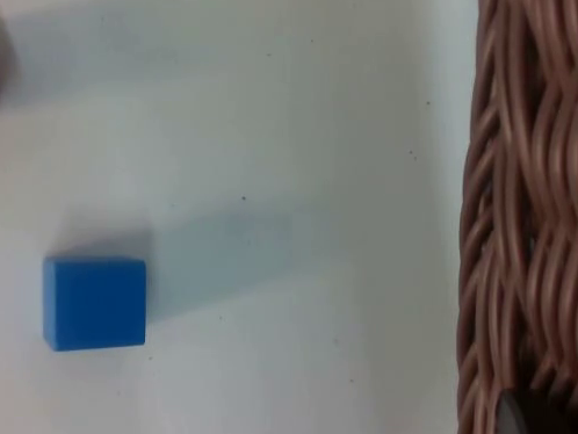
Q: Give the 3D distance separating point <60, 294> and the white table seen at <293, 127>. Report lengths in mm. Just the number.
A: 117
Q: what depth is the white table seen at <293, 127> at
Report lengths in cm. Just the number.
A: 29.3
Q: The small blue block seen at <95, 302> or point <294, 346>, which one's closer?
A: small blue block seen at <95, 302>
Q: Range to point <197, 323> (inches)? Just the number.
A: 10.7
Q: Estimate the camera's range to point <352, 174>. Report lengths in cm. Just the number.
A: 30.4
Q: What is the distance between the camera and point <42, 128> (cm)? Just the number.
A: 25.1
